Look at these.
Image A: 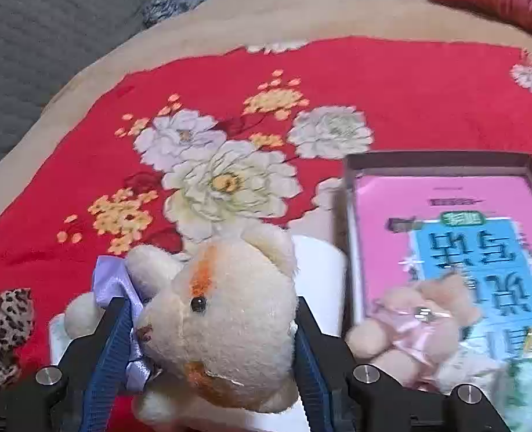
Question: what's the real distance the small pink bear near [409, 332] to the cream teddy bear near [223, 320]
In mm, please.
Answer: about 147 mm

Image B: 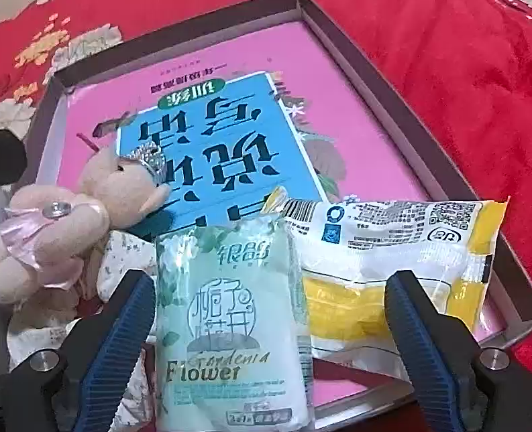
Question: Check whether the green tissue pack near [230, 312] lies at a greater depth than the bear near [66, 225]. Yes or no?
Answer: no

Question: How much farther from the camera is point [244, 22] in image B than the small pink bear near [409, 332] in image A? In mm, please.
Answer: 118 mm

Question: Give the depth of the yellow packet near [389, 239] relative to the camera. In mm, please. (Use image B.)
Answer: about 152 mm

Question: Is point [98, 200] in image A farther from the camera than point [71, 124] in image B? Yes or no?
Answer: yes

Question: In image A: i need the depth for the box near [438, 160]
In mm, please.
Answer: about 337 mm

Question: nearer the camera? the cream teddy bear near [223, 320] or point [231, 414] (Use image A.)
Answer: the cream teddy bear near [223, 320]

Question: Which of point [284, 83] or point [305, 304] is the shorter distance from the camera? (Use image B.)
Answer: point [305, 304]

